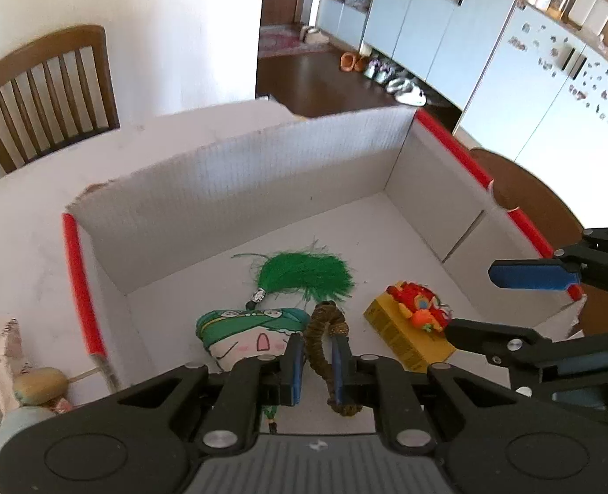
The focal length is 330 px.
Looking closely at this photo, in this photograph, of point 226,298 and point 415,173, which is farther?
point 415,173

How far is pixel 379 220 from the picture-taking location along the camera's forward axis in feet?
1.043

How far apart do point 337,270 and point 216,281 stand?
0.100 metres

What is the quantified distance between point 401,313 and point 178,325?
168 millimetres

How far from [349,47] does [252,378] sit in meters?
2.711

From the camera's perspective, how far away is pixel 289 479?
0.047m

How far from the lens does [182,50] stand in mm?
896

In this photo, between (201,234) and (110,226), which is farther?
(201,234)

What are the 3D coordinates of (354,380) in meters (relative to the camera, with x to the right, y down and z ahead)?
(0.015, 0.040, 0.093)

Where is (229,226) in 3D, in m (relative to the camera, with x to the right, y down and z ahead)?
(-0.059, -0.016, 0.256)

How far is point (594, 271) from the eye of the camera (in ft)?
0.394

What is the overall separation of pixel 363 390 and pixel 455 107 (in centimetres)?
219.5

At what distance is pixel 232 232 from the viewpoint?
10.36 inches

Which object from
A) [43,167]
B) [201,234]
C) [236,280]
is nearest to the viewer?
[201,234]

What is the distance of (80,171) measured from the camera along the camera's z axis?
31.5 cm

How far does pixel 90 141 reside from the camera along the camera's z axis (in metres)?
0.343

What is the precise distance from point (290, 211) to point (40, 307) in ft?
0.822

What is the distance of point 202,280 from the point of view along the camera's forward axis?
259 mm

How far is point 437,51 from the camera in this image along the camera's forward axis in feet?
5.253

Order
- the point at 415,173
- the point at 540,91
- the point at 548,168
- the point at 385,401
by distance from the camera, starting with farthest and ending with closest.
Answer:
1. the point at 548,168
2. the point at 540,91
3. the point at 415,173
4. the point at 385,401

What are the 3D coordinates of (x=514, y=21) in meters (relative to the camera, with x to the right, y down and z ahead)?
(1.022, -1.149, 1.093)

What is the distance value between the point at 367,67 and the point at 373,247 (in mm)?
2201

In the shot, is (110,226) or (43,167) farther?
(43,167)
